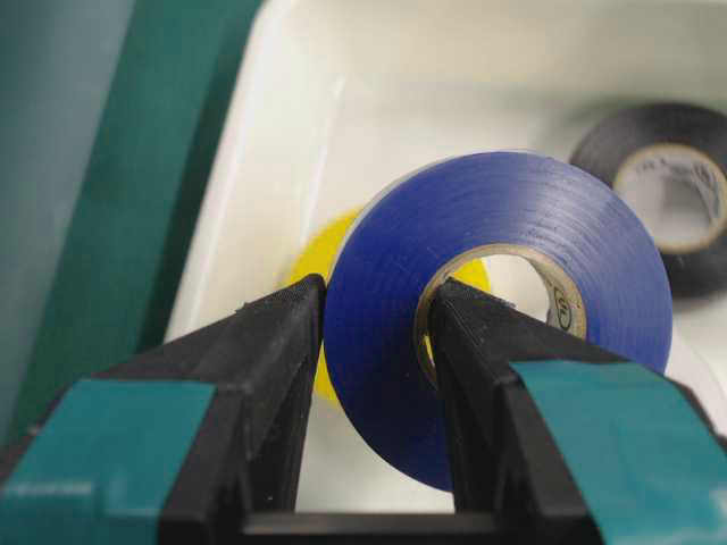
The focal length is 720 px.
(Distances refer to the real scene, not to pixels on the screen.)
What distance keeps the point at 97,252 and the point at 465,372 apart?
0.751ft

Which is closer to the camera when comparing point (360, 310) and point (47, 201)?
point (360, 310)

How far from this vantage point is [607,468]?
0.072 m

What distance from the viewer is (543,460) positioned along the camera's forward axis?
0.074 metres

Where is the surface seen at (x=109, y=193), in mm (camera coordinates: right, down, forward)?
(-103, -31, 306)

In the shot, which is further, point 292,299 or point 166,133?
point 166,133

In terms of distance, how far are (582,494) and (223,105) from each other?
0.265 metres

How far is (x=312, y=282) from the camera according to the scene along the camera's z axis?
140 mm

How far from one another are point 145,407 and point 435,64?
22.2 cm

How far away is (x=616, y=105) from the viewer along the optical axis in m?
0.266

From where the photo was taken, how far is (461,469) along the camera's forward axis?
116 mm

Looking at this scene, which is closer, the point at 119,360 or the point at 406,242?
the point at 406,242

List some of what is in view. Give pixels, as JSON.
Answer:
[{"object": "yellow roll", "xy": [314, 266]}]

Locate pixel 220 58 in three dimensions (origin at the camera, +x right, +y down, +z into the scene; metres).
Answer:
(-0.057, -0.091, 0.314)

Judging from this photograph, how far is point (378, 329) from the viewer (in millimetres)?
137

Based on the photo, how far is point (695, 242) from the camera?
0.781 feet

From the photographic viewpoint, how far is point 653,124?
0.810 ft

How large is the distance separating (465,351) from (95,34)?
11.20 inches
